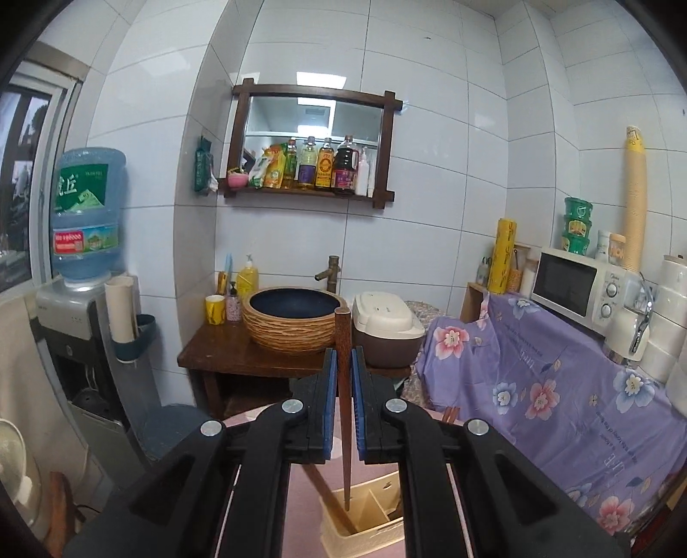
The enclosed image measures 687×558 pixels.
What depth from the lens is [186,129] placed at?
1.973 ft

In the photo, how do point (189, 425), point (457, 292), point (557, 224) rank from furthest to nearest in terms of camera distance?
point (457, 292) > point (557, 224) > point (189, 425)

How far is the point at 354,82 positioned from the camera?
3.143 ft

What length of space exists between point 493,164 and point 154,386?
1.93m

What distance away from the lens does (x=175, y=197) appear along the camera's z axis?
0.65m

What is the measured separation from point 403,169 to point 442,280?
59.1cm

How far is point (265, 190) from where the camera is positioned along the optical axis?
96.9 centimetres

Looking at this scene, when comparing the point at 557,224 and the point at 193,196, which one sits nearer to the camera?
the point at 193,196

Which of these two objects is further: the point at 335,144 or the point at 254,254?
the point at 254,254

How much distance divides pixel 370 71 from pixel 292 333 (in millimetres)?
1224

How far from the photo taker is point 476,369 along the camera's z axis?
0.83 m

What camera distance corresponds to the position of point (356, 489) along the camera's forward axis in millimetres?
263

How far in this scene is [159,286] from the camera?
27.99 inches

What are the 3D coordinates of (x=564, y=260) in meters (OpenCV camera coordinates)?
(0.877, -0.110, 0.772)

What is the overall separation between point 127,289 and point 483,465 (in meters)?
0.76

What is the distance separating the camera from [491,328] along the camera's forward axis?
1043mm

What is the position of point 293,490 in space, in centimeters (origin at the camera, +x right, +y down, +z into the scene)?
(-9.2, 36.6, 36.7)
